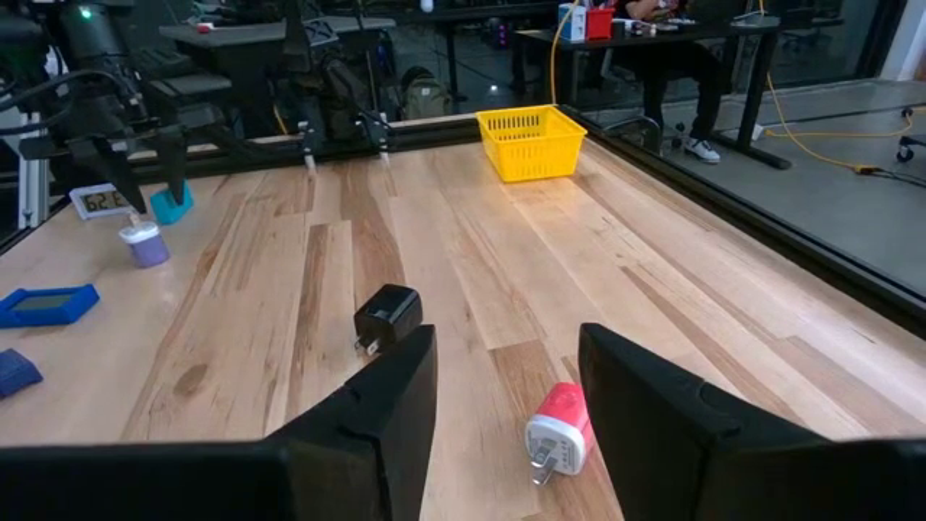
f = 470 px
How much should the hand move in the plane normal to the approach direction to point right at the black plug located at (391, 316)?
Left: 63 mm; down: 87 mm.
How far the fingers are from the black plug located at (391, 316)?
Roughly 212 mm.
